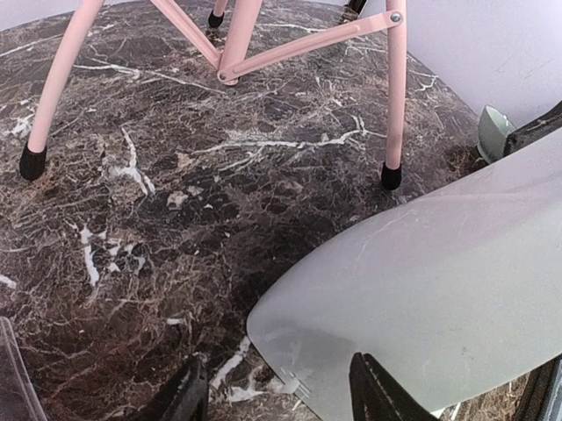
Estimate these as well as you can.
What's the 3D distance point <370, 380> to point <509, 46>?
71.9 cm
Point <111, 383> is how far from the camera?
12.5 cm
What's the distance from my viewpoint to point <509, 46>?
43.5 cm
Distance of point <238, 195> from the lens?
21.5 cm
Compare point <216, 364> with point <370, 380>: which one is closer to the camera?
Point <370, 380>
